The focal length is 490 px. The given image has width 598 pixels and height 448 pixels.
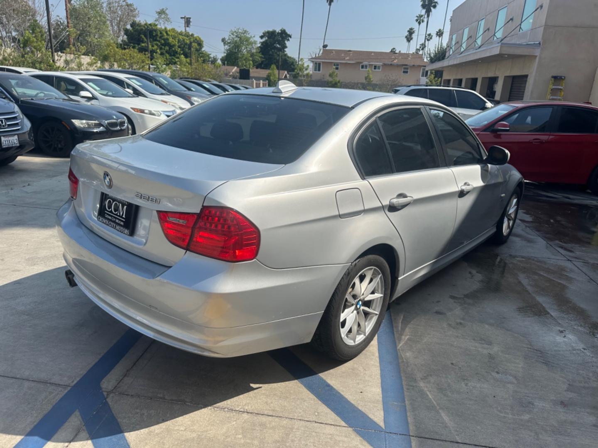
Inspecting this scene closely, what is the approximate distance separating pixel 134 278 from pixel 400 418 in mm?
1623

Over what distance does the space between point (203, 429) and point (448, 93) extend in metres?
13.8

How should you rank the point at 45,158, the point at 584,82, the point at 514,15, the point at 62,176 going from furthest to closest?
the point at 514,15 > the point at 584,82 > the point at 45,158 > the point at 62,176

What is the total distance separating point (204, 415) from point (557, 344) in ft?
8.57

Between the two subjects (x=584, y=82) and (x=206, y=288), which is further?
(x=584, y=82)

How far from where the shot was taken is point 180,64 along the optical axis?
43156 mm

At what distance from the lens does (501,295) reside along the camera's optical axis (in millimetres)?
4348

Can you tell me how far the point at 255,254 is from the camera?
7.72ft

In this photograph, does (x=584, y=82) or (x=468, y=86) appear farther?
(x=468, y=86)

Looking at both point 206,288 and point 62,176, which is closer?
point 206,288

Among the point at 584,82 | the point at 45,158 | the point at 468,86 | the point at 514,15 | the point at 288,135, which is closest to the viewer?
the point at 288,135

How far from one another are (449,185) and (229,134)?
5.90 feet

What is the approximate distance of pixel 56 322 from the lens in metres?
3.33

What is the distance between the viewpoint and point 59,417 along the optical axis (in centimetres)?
248

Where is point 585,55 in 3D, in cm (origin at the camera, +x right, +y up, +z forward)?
(1122, 661, 1905)

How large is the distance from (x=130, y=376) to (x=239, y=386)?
646mm

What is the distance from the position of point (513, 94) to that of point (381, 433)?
78.0 ft

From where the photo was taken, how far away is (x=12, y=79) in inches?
362

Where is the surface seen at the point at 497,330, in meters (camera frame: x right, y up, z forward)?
(1.52, -0.82, 3.73)

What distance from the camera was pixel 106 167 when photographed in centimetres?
274

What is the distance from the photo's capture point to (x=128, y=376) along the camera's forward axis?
2.86 m

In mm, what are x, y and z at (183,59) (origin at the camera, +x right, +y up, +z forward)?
(-11318, 16154, 47625)

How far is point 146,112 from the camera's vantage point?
11078mm
